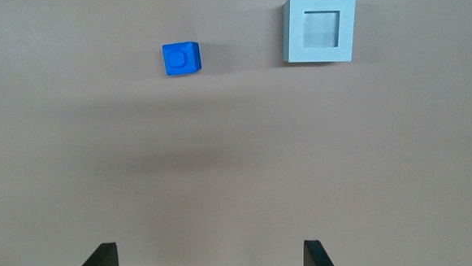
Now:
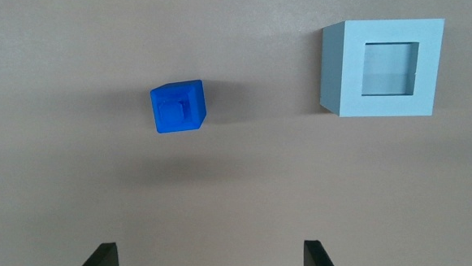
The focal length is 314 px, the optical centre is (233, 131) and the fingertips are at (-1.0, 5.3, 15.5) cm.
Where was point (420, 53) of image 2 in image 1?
[341, 18]
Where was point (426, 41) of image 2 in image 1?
[345, 10]
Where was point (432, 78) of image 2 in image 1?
[350, 35]
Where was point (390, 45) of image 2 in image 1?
[323, 14]
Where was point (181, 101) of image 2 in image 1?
[183, 52]
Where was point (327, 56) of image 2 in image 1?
[285, 23]
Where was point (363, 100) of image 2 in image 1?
[304, 50]
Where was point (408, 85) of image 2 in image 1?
[335, 40]
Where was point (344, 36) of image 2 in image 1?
[290, 7]
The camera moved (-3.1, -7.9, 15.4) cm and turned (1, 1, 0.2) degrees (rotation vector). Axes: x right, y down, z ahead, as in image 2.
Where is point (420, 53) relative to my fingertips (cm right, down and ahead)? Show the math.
Match in image 1: (341, 18)
Lens distortion: small
Without the rotation = (341, 18) rotated by (-1, -1, -0.2) degrees = (334, 24)
Disparity in x = 334 - 420 = -86 px
Pixels from centre = 334 - 233 = 101 px
Depth = (focal length × move right - pixels from centre × move ahead) / disparity = (314 × (-3.1) - 101 × 15.4) / (-86) = (-973.4 - 1555.4) / (-86) = -2528.8 / (-86) = 29.4 cm
Right of the camera ≈ 17.7 cm
Down from the camera ≈ -7.4 cm
Offset = (right, down, depth) - fingertips = (17.7, -7.4, 29.4) - (-1.0, 5.3, 15.5) = (18.7, -12.7, 13.9) cm
If I closed now, would that point be between the fingertips? no
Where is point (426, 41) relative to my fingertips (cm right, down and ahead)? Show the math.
Match in image 1: (345, 10)
Lens distortion: small
Without the rotation = (345, 10) rotated by (-1, -1, -0.2) degrees = (338, 17)
Disparity in x = 338 - 426 = -88 px
Pixels from centre = 338 - 233 = 105 px
Depth = (focal length × move right - pixels from centre × move ahead) / disparity = (314 × (-3.1) - 105 × 15.4) / (-88) = (-973.4 - 1617) / (-88) = -2590.4 / (-88) = 29.4 cm
Right of the camera ≈ 18.3 cm
Down from the camera ≈ -8.5 cm
Offset = (right, down, depth) - fingertips = (18.3, -8.5, 29.4) - (-1.0, 5.3, 15.5) = (19.3, -13.8, 13.9) cm
If I closed now, would that point be between the fingertips? no
